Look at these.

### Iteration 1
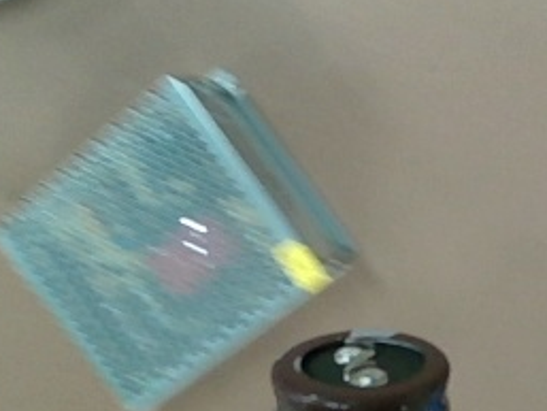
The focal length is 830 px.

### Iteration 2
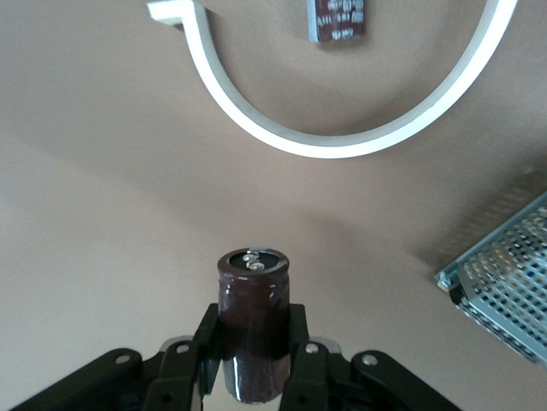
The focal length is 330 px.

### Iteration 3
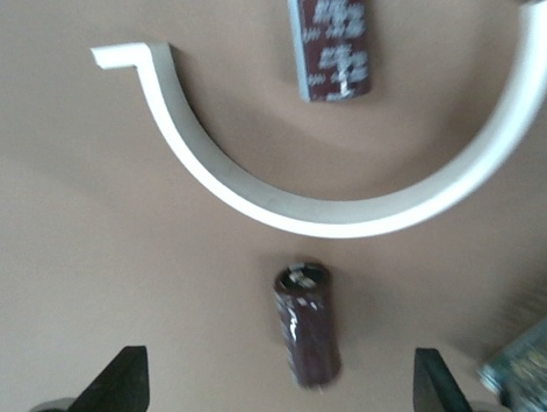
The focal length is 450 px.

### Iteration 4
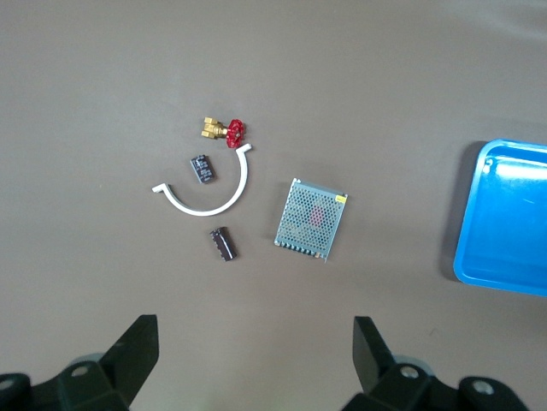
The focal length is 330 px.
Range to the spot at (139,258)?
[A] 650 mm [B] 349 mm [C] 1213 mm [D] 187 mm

[A]

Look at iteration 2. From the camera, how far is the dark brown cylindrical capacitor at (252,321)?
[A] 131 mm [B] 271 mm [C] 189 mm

[A]

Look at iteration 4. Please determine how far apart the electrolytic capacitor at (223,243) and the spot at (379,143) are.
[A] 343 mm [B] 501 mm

[A]

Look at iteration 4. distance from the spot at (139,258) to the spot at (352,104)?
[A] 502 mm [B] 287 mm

[A]

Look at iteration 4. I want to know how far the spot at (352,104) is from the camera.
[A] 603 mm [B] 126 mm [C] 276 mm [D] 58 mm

[A]

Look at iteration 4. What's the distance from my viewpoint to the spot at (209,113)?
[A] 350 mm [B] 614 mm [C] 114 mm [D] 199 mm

[B]

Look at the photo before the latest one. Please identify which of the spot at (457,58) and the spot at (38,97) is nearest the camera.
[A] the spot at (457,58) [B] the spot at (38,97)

[A]

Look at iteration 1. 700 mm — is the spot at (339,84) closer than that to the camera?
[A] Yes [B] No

[A]

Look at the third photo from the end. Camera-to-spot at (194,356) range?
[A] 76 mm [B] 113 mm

[B]

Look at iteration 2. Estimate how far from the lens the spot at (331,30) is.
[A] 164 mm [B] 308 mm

[A]

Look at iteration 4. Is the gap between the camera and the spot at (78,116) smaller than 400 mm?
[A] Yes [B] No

[B]

